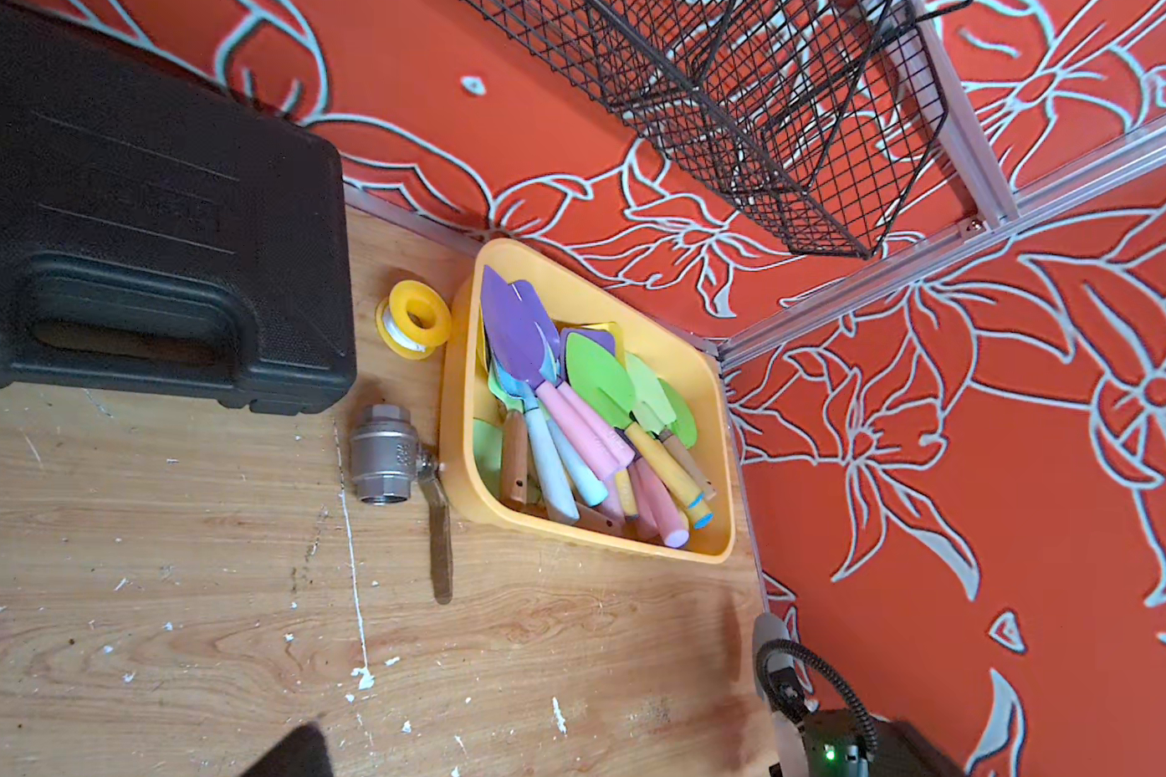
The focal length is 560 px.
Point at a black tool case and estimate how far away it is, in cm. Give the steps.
Position in the image: (159, 204)
Edge pixels: (61, 385), (88, 30)
Size in the image = √((88 - 61)² + (385 - 30)²) = 356 px
Physical size ≈ 19.7 cm
Depth = focal length · physical size / size in the image = 560 · 19.7 / 356 = 31.0 cm
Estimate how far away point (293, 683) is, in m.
0.35
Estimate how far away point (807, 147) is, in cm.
54.9
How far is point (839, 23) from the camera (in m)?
0.43
